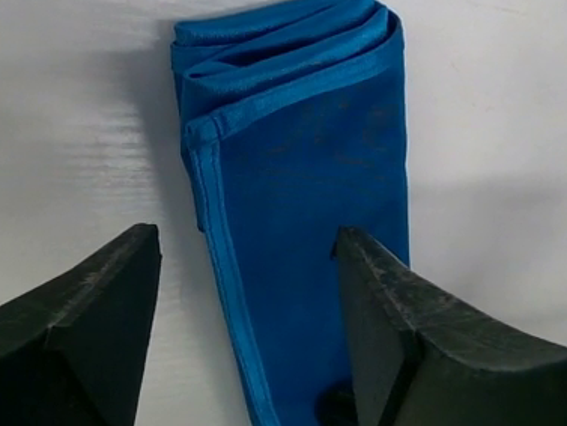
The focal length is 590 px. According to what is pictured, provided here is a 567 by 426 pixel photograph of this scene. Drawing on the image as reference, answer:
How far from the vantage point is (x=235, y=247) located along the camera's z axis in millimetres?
206

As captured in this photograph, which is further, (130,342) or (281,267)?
(281,267)

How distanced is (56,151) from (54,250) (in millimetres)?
35

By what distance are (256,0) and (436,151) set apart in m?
0.113

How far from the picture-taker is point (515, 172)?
11.63 inches

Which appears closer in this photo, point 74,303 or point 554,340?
point 74,303

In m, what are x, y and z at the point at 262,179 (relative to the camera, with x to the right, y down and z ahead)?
(-0.007, -0.011, 0.201)

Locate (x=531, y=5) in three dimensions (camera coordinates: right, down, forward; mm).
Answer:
(109, -91, 253)

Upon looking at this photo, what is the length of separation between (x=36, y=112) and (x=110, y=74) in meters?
0.025

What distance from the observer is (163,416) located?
0.252 m

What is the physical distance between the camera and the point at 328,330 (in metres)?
0.251

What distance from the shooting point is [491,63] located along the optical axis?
25.6 cm

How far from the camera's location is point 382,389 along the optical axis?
7.7cm

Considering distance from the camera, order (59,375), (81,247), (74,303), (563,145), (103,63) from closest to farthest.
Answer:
(59,375)
(74,303)
(103,63)
(81,247)
(563,145)

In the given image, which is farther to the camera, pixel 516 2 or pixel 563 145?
pixel 563 145

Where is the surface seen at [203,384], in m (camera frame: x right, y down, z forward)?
(-0.034, 0.073, 0.255)

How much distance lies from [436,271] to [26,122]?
20.6 cm

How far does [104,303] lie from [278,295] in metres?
0.134

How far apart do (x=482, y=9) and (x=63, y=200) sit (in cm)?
18.1

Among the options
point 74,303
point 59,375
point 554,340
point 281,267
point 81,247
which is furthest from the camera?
point 554,340

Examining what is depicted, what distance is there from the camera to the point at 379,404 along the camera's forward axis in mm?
80

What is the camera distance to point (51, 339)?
0.080m

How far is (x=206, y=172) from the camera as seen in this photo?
7.06 inches
